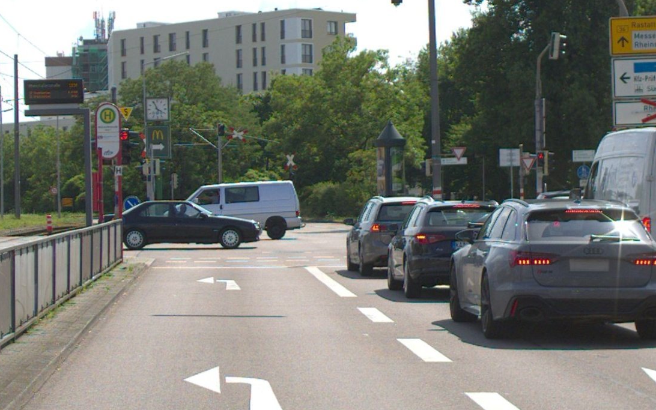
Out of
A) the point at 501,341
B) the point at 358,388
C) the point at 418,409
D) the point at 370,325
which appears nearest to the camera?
the point at 418,409

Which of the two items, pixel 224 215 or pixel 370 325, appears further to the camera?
pixel 224 215

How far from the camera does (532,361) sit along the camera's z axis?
722 inches

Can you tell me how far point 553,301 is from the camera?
20985 mm

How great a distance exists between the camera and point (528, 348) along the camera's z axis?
777 inches

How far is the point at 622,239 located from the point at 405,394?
6.00 metres

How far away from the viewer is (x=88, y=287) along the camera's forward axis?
27.9 metres

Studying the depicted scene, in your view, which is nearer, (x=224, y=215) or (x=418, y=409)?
(x=418, y=409)

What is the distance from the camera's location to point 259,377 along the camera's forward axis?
1652 centimetres

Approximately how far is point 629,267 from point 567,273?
2.01 feet

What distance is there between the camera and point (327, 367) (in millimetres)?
17595

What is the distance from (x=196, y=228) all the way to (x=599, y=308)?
36.8 metres

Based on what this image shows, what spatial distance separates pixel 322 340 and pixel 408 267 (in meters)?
12.3

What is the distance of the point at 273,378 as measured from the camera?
16.5 m

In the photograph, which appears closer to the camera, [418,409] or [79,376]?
[418,409]

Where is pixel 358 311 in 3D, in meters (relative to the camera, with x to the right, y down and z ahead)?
(0.38, 1.30, 25.10)

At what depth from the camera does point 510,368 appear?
57.8 feet

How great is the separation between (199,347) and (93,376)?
319 cm

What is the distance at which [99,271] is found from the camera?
29.7 metres

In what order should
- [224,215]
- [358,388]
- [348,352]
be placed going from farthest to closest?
[224,215] > [348,352] > [358,388]

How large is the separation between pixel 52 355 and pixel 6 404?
3.71 metres

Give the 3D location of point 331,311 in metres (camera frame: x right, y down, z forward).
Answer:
(0.05, 1.30, 25.23)

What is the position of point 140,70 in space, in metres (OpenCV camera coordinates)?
(-4.35, -3.11, 47.80)
